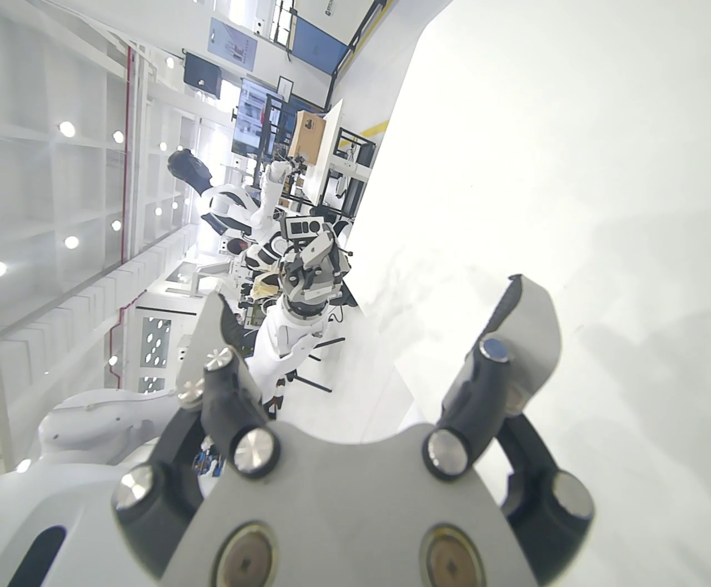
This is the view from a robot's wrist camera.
The scene depth at the point at (85, 163) is 3.46 meters.
The scene depth at the point at (74, 54) is 3.02 meters.
The scene depth at the point at (541, 68) is 0.26 meters.
